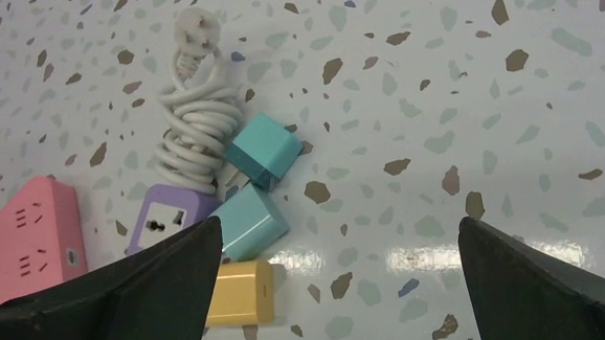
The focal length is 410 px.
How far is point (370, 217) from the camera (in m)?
0.293
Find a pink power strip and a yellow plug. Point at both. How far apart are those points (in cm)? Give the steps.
Pink power strip: at (43, 255), depth ≈ 31.6 cm
Yellow plug: at (243, 297), depth ≈ 27.1 cm
Difference across the image ≈ 16.8 cm
Depth difference = 31.6 - 27.1 = 4.5 cm
Distance = √(difference across the image² + depth difference²) = √(16.8² + 4.5²) = 17.4 cm
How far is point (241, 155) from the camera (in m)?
0.303
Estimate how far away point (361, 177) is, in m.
0.303
